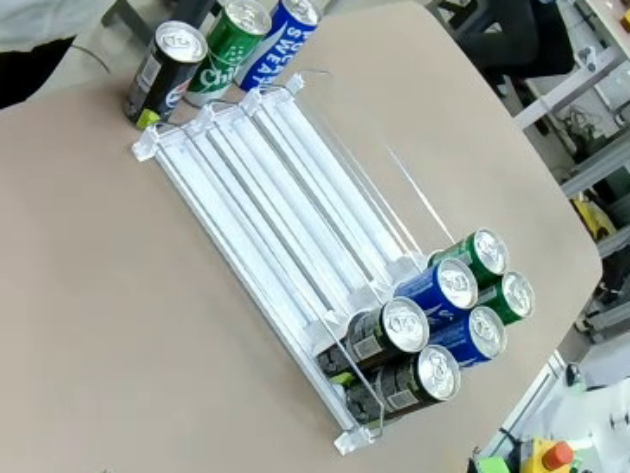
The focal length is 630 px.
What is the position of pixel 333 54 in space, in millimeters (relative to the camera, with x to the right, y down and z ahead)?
(29, -260, 874)

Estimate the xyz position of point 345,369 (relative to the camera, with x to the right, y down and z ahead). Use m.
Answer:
(0.030, 0.127, 0.593)

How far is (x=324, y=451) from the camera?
0.591 meters

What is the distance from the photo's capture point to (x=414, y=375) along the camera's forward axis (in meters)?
0.536

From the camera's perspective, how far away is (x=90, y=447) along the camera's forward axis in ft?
1.549

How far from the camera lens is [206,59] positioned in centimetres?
63.3

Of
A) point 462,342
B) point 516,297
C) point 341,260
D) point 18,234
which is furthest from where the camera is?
point 341,260

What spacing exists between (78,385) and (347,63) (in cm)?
59.5

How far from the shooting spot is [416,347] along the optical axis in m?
0.541

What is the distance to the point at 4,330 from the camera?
1.554 ft

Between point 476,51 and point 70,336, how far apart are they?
2.422 metres

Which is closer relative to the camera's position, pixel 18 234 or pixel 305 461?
pixel 18 234

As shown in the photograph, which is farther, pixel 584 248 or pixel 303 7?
pixel 584 248

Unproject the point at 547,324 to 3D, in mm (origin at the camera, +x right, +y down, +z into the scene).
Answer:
(348, 124, 886)

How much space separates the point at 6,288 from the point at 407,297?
14.67 inches

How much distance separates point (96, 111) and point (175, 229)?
0.503 ft

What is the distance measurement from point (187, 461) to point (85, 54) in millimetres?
1519

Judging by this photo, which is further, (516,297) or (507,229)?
(507,229)

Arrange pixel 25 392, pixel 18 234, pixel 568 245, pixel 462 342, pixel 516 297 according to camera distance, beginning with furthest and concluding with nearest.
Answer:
pixel 568 245
pixel 516 297
pixel 462 342
pixel 18 234
pixel 25 392

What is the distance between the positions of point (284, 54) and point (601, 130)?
3323 millimetres

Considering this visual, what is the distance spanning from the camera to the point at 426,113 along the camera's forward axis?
93.8 centimetres

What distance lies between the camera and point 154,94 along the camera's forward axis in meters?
0.603

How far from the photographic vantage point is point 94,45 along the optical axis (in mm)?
1749
